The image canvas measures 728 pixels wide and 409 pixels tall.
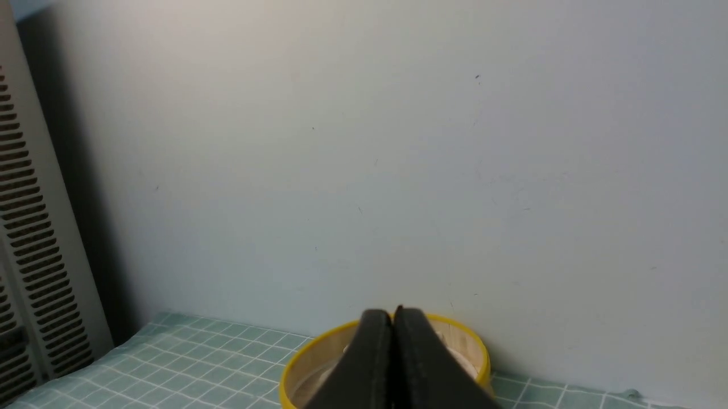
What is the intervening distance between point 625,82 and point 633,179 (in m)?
0.101

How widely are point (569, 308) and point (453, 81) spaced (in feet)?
1.018

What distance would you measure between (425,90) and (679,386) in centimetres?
45.4

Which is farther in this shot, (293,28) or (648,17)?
(293,28)

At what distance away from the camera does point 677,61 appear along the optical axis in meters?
0.494

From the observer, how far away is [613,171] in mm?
554

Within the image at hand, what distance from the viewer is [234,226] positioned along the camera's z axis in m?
0.913

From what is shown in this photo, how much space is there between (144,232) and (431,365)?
3.577ft

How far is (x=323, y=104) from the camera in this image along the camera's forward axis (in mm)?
727

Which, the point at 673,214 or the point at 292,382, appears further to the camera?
the point at 292,382

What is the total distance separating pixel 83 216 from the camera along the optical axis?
117.7 cm

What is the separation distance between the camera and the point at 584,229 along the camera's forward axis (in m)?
0.590

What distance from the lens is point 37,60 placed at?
3.501ft

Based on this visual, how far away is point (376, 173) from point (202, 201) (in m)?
0.384

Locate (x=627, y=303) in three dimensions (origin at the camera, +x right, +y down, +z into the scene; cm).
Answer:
(28.8, 10.3, 59.1)

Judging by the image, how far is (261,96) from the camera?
78.3cm

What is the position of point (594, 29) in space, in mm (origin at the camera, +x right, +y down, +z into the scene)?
(220, -186, 522)

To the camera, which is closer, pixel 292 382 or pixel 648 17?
pixel 648 17

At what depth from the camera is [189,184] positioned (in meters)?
0.939

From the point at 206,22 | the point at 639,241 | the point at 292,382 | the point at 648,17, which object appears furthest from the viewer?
the point at 206,22

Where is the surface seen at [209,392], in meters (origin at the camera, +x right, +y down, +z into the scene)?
(-0.256, 0.276, 0.799)

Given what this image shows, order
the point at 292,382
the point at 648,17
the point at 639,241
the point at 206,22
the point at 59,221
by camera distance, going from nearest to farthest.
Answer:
the point at 648,17 → the point at 639,241 → the point at 292,382 → the point at 206,22 → the point at 59,221

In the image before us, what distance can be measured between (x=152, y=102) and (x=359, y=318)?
1.735ft
